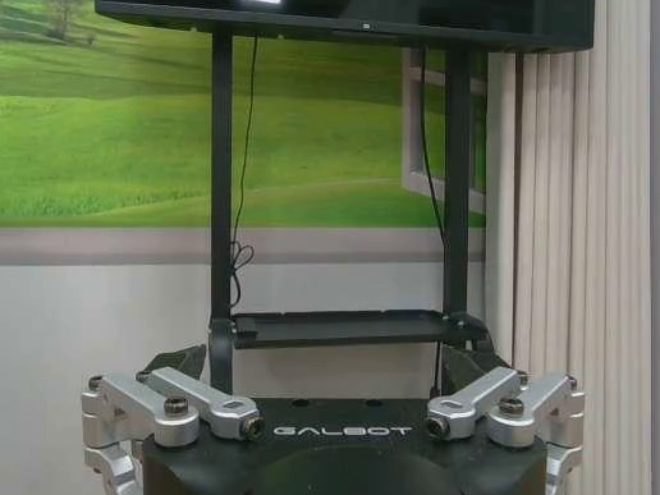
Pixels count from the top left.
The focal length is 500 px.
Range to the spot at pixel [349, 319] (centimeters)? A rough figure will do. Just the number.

106

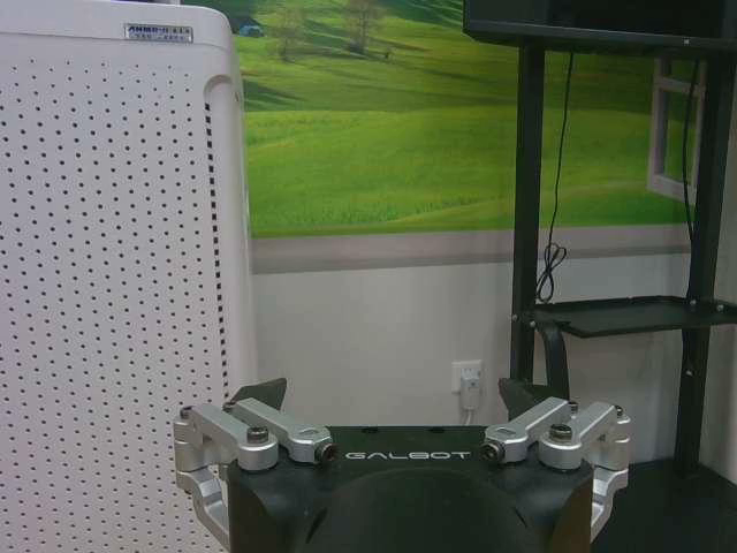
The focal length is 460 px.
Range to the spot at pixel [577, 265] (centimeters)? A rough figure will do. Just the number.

121

